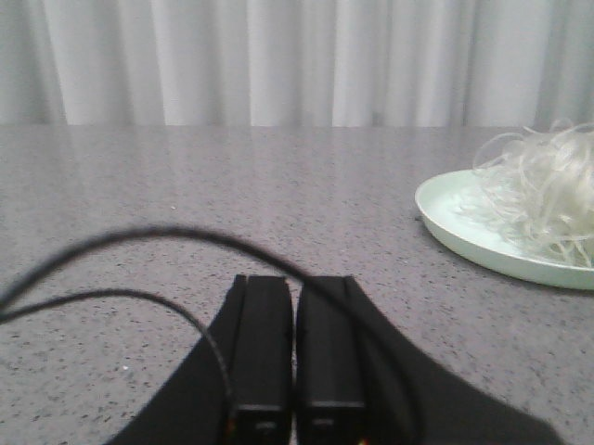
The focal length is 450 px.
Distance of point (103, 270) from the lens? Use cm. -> 30.9 cm
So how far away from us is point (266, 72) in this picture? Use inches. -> 26.7 in
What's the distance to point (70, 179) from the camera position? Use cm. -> 48.0 cm
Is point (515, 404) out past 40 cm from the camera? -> Nope
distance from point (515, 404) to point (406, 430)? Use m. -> 0.168 m
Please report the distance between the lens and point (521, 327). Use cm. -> 25.1 cm
